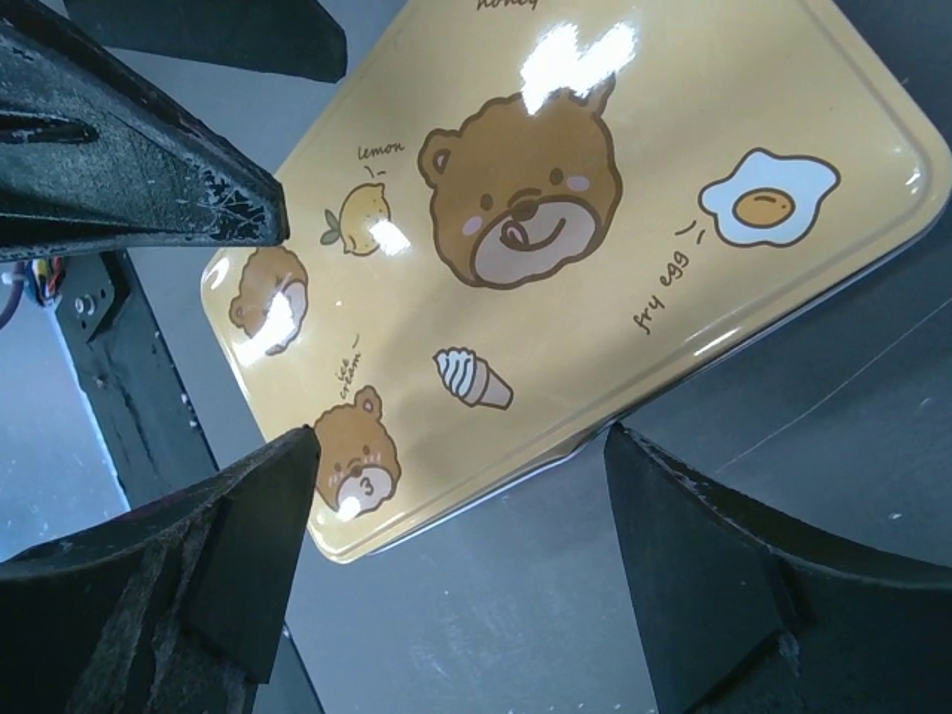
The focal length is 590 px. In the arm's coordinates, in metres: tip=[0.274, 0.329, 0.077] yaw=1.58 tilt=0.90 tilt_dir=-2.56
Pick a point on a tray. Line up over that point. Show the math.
Tray: at (557, 201)
Spot straight below the gripper: (473, 435)
Gap right in the picture ≈ 0.022 m
Gap up in the picture ≈ 0.059 m
Picture right, in the arm's axes = (cos(yaw), sin(yaw)) = (cos(1.58), sin(1.58)) = (-0.009, 1.000)
Picture up, in the arm's axes = (-sin(yaw), cos(yaw)) = (-1.000, -0.009)
Move = gap right × picture right + gap up × picture up = 0.022 × (-0.009, 1.000) + 0.059 × (-1.000, -0.009) = (-0.059, 0.021) m
Goal = tip + move = (0.274, 0.329) + (-0.059, 0.021) = (0.215, 0.350) m
Length of the move = √((-0.059)² + 0.021²) = 0.063 m
Lined up to begin with (within 0.02 m)? 0.063 ≥ 0.02, so no
